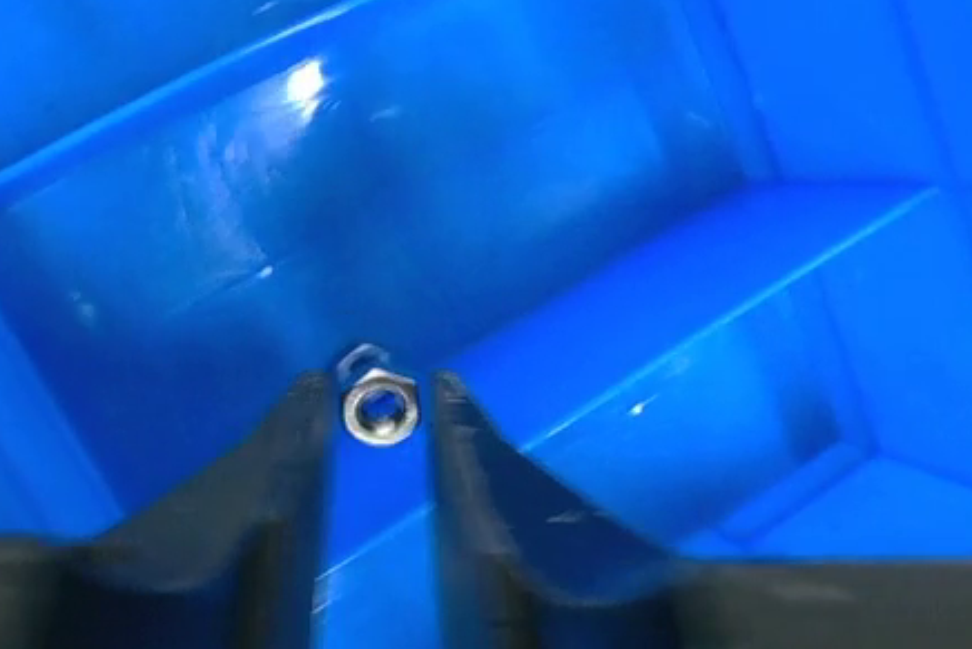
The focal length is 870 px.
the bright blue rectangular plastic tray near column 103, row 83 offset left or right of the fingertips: 2.3 inches left
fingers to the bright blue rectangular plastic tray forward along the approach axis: 2.7 inches
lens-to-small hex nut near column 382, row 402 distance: 6.1 inches
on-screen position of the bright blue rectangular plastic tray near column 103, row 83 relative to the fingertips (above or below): above
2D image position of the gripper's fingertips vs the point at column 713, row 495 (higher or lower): higher
